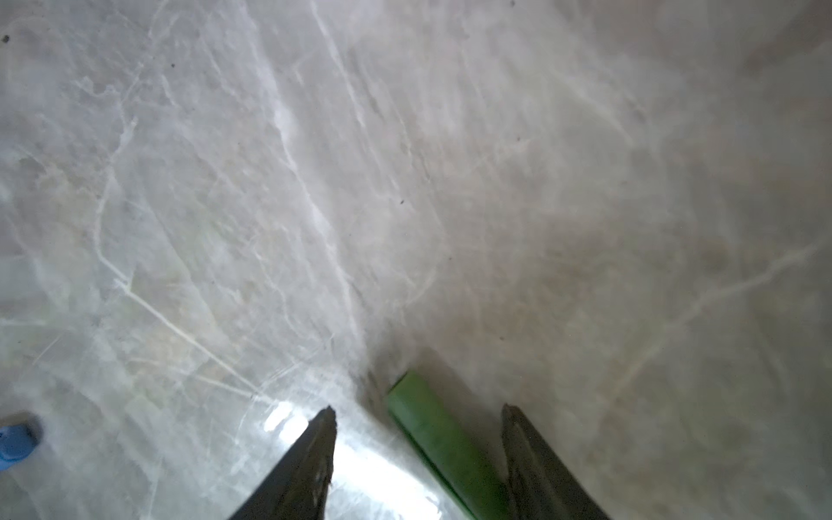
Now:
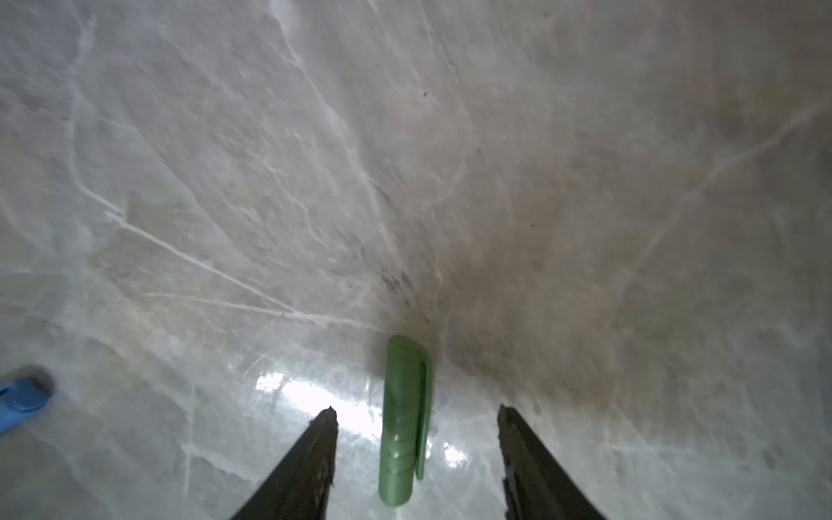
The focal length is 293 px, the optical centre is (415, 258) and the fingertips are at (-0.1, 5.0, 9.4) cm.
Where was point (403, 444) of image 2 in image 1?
out of view
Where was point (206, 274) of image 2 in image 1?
[189, 346]
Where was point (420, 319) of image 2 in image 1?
[383, 420]
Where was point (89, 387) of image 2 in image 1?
[71, 441]
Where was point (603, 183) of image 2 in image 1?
[577, 303]
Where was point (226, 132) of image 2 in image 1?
[224, 220]
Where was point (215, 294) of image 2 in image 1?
[194, 367]
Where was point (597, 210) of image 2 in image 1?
[570, 331]
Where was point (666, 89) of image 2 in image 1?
[642, 217]
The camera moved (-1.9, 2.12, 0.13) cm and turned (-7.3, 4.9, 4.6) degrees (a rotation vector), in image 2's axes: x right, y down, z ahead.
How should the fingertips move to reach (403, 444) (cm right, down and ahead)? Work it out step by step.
In image 1: out of view, so can't triangulate
Depth ~ 10.6 cm
Right of the camera ~ -0.4 cm
Down from the camera ~ 6.3 cm
Offset = (right, down, depth) - fingertips = (-0.4, 6.3, 10.6) - (-0.1, 5.0, 9.4) = (-0.3, 1.3, 1.2) cm
Between the fingers? maybe
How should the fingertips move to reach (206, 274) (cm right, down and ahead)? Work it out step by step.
In image 1: (189, 346)
Lens distortion: small, but non-square pixels can throw off triangulation
Depth ~ 11.6 cm
Right of the camera = (x - centre x) * depth / focal length = (206 - 415) * 11.6 / 293 = -8.3 cm
Down from the camera = (y - centre y) * depth / focal length = (274 - 258) * 11.6 / 293 = 0.6 cm
Offset = (right, down, depth) - fingertips = (-8.3, 0.6, 11.6) - (-0.1, 5.0, 9.4) = (-8.2, -4.4, 2.2) cm
Between the fingers? no
